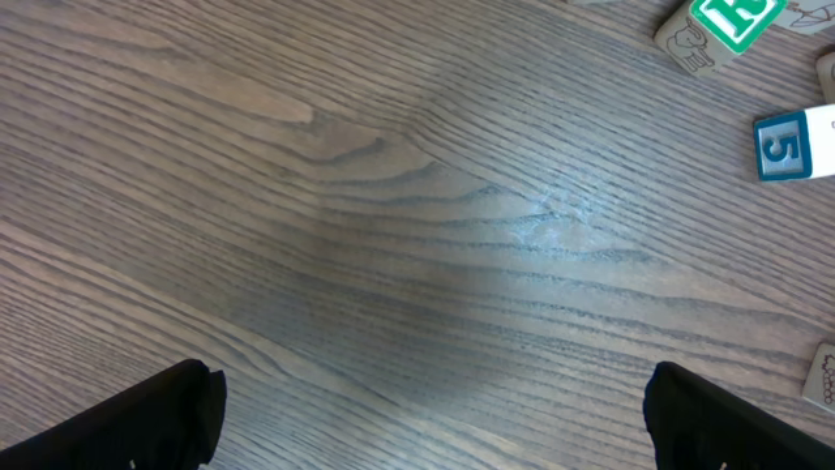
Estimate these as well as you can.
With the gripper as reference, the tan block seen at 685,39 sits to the right.
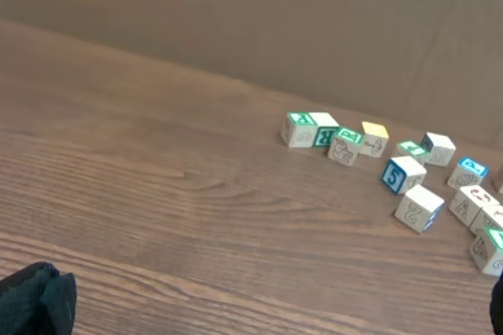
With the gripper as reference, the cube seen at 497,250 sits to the right.
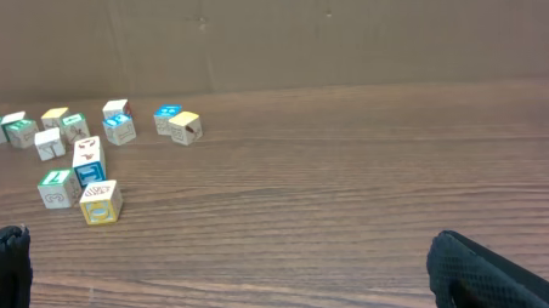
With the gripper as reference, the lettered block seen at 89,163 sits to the left.
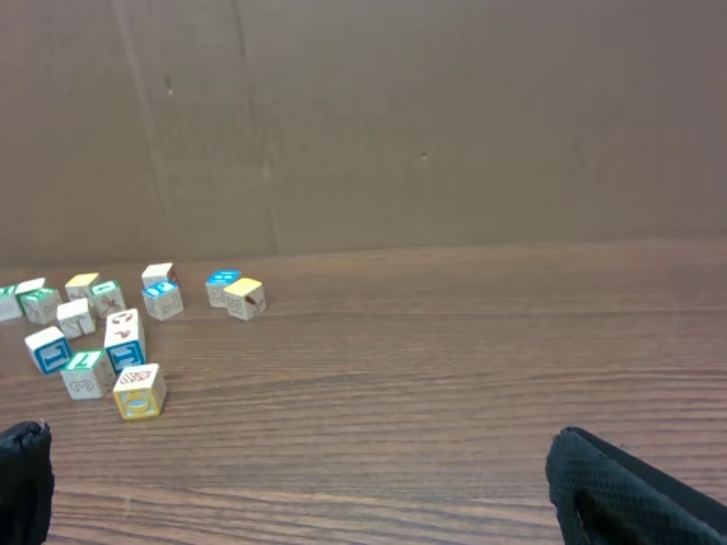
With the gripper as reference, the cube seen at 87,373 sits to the left.
